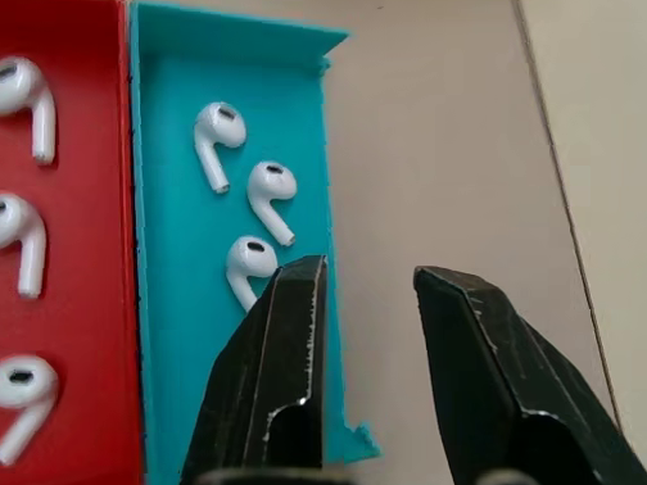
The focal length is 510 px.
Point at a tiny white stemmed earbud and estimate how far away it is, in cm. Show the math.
Pixel: (220, 125)
Edges: (205, 173), (229, 105)
Apparent span = √((229 - 205)² + (173 - 105)²) = 72 px
True span ≈ 2.6 cm
Distance from the camera = focal length · true span / apparent span = 510 · 2.6 / 72 = 18.4 cm
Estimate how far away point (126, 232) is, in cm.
14.9
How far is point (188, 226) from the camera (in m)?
0.17
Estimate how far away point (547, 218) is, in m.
0.25
